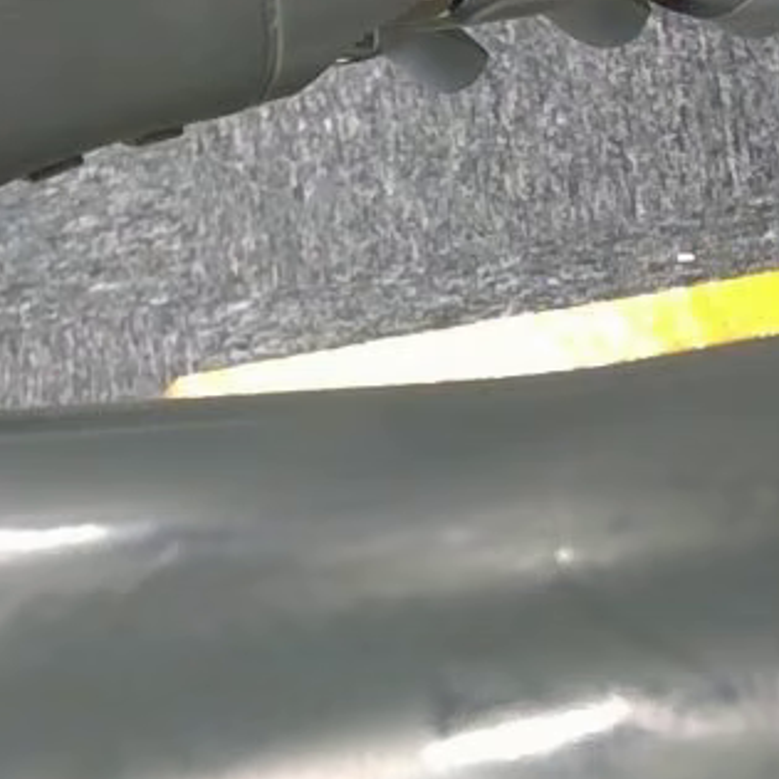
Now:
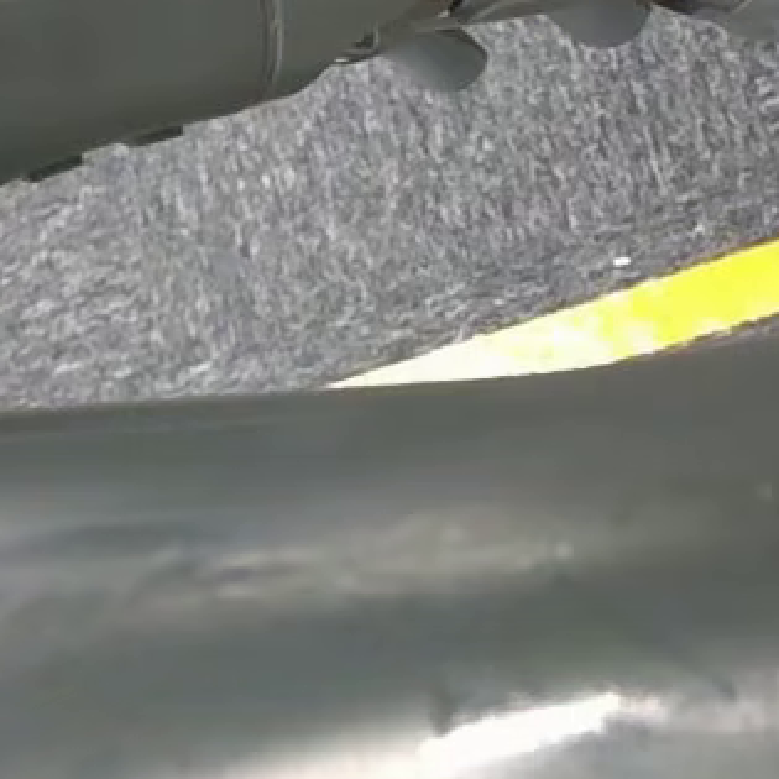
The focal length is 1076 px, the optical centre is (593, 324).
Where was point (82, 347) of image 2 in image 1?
[121, 268]
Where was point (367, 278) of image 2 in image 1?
[420, 238]
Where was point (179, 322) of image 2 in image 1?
[222, 257]
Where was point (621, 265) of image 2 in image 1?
[684, 262]
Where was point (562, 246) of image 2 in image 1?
[625, 233]
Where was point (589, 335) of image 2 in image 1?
[641, 327]
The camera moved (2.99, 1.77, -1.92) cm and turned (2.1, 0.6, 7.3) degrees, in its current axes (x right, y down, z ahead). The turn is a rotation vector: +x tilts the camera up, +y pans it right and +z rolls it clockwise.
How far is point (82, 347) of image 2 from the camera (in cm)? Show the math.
Same point in image 1: (121, 268)
Lens distortion: small
With the camera's turn undone = (121, 268) rotated by (-2.1, -0.6, -7.3) degrees = (107, 369)
Disparity in x = 107 - 82 = 25 px
Pixels from centre = 107 - 593 = -486 px
Depth = (focal length * move right - pixels from centre * move ahead) / disparity = (1076 * 2.99 - (-486) * (-1.92)) / 25 = (3217.24 - 933.12) / 25 = 2284.12 / 25 = 91.4 cm
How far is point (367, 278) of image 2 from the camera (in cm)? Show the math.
Same point in image 1: (420, 238)
Lens distortion: small
With the camera's turn undone = (420, 238) rotated by (-2.1, -0.6, -7.3) degrees = (402, 301)
Disparity in x = 402 - 367 = 35 px
Pixels from centre = 402 - 593 = -191 px
Depth = (focal length * move right - pixels from centre * move ahead) / disparity = (1076 * 2.99 - (-191) * (-1.92)) / 35 = (3217.24 - 366.72) / 35 = 2850.52 / 35 = 81.4 cm
